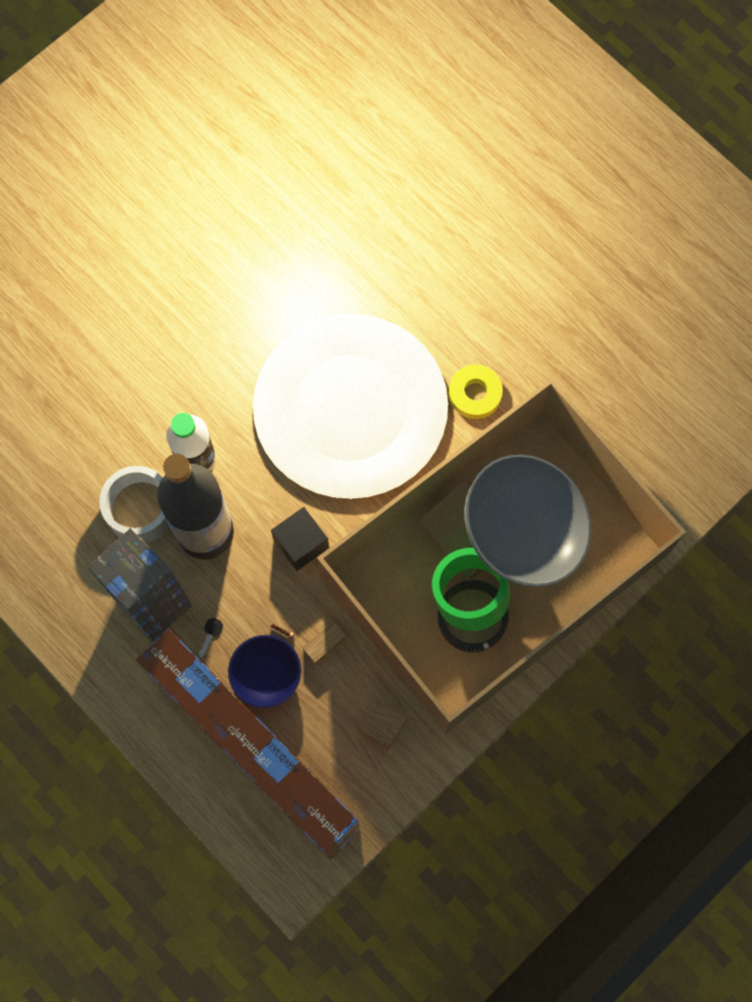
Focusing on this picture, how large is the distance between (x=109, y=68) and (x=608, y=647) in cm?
131.4

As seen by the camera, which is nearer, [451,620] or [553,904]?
[451,620]

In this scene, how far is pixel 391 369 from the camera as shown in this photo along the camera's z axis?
208.0 centimetres

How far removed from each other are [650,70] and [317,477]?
4.802 feet

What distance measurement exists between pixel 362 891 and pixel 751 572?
0.905 metres

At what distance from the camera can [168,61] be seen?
221.3 cm

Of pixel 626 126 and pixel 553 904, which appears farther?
pixel 553 904

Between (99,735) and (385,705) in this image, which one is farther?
(99,735)

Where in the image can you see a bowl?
[527, 521]

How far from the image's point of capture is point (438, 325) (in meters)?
2.102

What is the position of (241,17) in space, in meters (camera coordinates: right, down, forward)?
(-0.197, -0.709, 2.232)

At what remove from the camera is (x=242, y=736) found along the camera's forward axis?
5.781 feet

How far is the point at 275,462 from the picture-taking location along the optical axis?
2.033m

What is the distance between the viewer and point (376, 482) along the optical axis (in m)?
2.028

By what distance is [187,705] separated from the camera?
1772 mm

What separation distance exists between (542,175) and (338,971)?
4.492 ft

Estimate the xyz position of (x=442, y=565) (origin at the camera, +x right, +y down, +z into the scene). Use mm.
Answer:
(83, 80, 1911)

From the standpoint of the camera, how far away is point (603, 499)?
6.667 feet
